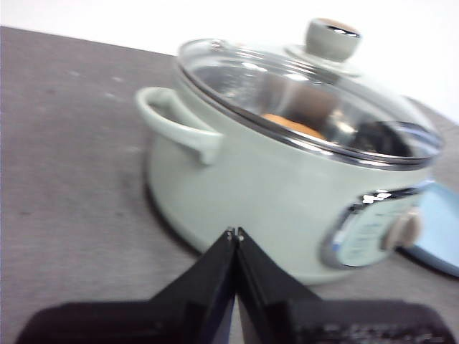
Q1. The steamer at (272, 186), left of the hand or right of it?
A1. Right

Q2. Still short of the steamer at (272, 186) after the jaws advance 60 millimeters straight ahead? (yes/no)
A2. Yes

